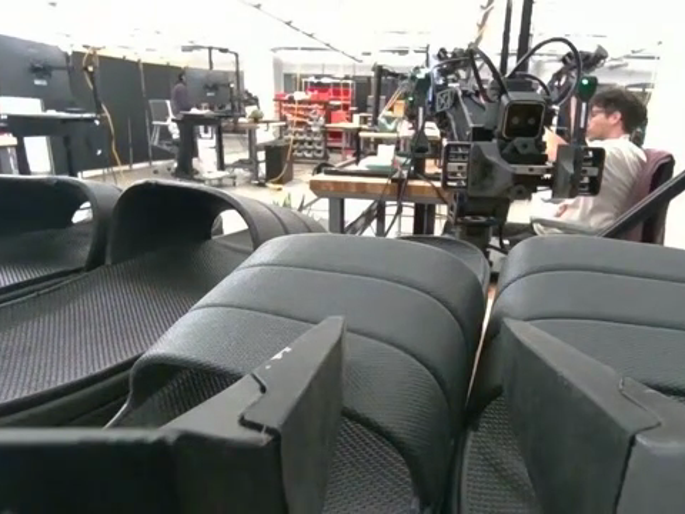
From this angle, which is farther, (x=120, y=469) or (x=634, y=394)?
(x=634, y=394)

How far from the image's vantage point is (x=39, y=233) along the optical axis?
29.0cm

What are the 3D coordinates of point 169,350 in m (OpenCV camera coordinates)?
(-0.046, 0.025, 0.128)

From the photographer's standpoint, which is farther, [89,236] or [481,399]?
[89,236]

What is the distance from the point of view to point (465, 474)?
0.12 m

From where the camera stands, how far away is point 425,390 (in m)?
0.12

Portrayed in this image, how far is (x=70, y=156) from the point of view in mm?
4532

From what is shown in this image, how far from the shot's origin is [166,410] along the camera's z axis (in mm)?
127

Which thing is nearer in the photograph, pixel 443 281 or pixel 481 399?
pixel 481 399

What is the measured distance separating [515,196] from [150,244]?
1.384 ft

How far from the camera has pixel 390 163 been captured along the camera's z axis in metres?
2.26

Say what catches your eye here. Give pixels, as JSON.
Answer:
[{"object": "person", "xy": [621, 149]}]

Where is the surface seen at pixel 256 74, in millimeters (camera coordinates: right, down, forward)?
(-944, -2020, 5250)

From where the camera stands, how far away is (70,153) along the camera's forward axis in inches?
178.59

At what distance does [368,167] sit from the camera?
2.22m

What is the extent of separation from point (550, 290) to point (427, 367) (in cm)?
5.0

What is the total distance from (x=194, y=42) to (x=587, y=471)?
581.9 cm
